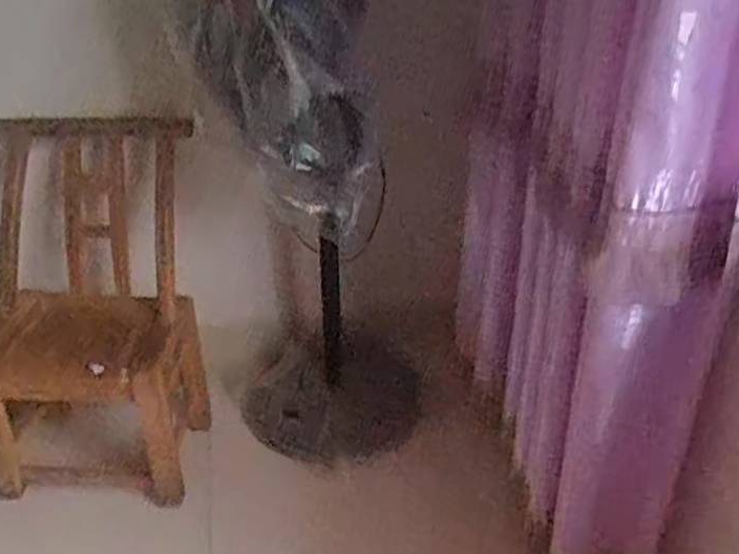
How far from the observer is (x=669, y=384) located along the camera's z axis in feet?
3.736

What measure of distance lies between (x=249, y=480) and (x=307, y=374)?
0.285m

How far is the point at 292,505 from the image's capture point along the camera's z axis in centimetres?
175.3

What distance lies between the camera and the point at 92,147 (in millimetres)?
1625

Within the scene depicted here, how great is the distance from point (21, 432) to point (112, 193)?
0.596 meters

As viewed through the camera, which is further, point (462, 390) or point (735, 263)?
point (462, 390)

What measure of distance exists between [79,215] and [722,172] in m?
1.291

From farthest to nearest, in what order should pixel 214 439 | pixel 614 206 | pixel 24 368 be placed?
pixel 214 439 > pixel 24 368 > pixel 614 206

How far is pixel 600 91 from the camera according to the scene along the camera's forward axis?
28.64 inches

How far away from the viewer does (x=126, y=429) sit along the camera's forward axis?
5.661 feet

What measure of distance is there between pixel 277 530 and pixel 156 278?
2.157ft

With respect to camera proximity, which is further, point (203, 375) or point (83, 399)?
point (203, 375)

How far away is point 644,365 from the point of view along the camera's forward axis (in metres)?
1.119

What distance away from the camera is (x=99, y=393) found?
1668mm

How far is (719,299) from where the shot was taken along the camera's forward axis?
1.018 meters

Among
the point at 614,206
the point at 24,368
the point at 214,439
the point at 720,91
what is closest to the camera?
the point at 720,91

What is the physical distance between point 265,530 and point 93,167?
3.014 ft

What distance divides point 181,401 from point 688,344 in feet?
4.079

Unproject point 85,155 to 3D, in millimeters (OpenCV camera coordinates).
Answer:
(-616, -263, 1603)

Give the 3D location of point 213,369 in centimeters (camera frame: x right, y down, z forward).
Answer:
(-40.2, 23.9, 192.0)

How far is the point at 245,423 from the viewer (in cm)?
189.6

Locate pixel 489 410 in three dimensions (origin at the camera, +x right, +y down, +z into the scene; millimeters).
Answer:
(274, 306, 1732)

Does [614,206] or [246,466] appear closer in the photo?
[614,206]
